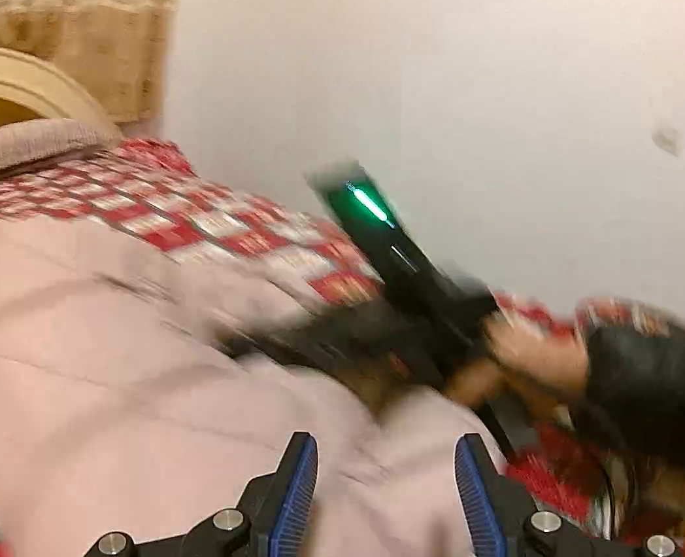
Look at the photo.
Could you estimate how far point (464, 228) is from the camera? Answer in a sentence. Seen from the camera, point (464, 228) lies at a depth of 52.9 in.
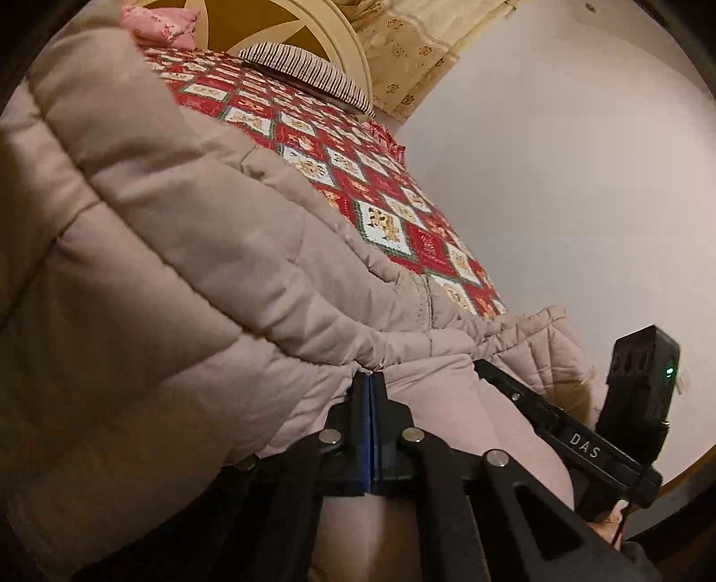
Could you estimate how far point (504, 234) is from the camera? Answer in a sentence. Seen from the camera, point (504, 234) lies at a depth of 49.6 in.
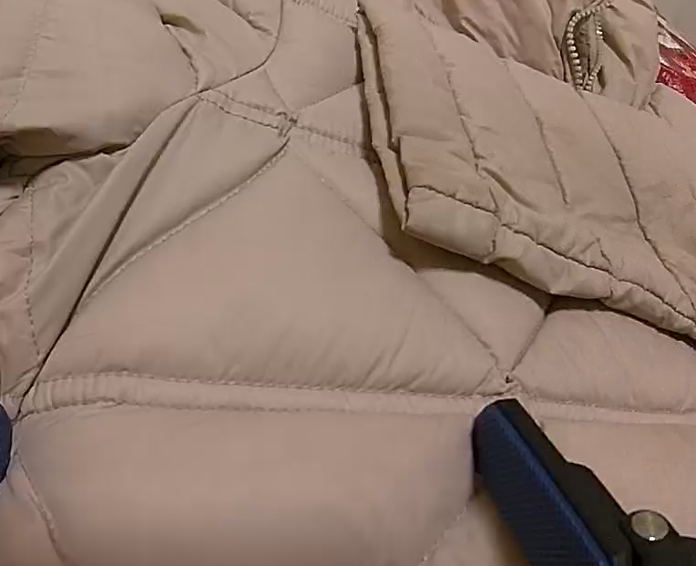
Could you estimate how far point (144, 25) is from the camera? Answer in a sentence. Seen from the camera, point (144, 25) lies at a depth of 5.7 in.
